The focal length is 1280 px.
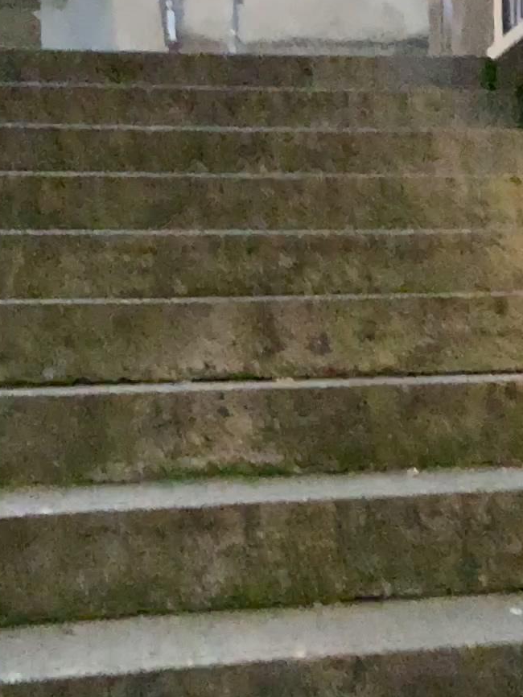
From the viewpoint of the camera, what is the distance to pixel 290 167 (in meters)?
3.39

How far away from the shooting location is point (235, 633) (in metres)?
1.74

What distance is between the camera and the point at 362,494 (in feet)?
6.50

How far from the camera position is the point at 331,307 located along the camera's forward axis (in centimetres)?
271

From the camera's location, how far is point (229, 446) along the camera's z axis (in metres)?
2.21

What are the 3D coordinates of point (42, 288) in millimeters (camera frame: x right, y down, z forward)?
(-455, -123, 2722)

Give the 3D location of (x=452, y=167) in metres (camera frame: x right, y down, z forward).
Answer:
(0.52, -0.49, 3.47)

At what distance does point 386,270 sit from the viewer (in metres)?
2.89

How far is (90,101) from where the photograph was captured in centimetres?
391

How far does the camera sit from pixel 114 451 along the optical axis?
220 centimetres

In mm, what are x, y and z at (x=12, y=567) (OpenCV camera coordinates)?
(-364, 320, 1898)

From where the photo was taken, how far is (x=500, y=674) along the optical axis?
5.35 feet
